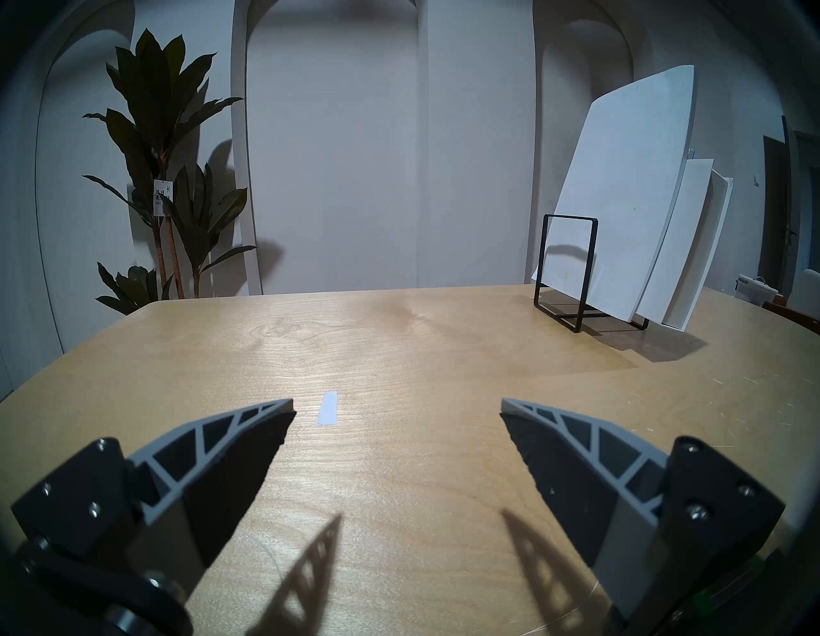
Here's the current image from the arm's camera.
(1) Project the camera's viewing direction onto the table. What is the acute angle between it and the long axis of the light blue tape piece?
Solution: About 12 degrees
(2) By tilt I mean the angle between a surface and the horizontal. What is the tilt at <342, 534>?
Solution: About 0 degrees
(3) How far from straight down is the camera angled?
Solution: About 70 degrees
